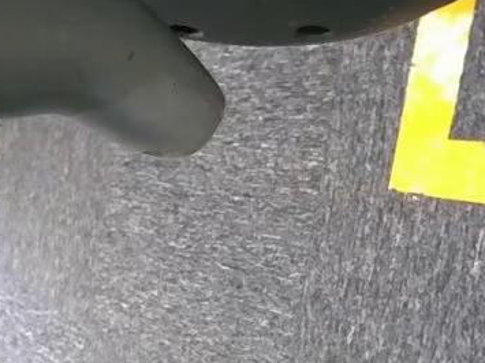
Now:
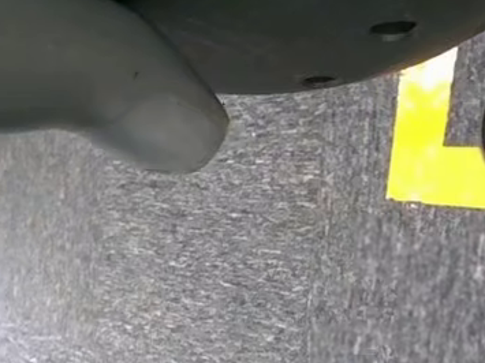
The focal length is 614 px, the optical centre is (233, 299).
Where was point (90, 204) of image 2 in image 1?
[94, 180]
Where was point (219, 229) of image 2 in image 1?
[220, 212]
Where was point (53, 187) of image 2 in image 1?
[58, 162]
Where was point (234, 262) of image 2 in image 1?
[233, 245]
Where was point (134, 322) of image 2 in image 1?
[131, 301]
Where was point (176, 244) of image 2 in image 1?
[177, 225]
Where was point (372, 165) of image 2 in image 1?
[376, 155]
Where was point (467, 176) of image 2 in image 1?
[471, 170]
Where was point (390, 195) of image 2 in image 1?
[392, 186]
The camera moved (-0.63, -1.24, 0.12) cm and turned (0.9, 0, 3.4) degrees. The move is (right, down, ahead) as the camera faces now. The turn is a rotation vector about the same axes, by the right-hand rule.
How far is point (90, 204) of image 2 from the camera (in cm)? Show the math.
In image 1: (94, 180)
Lens distortion: small
Corrected for the turn = (94, 180) rotated by (-0.9, 0, -3.4) degrees = (88, 198)
Shift in y = 198 − 204 = -6 px, too small to triangulate
Depth by eye ≈ 133.9 cm
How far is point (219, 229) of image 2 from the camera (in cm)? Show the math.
In image 1: (220, 212)
Lens distortion: small
Corrected for the turn = (220, 212) rotated by (-0.9, 0, -3.4) degrees = (215, 223)
Shift in y = 223 − 229 = -6 px, too small to triangulate
Depth by eye ≈ 106.4 cm
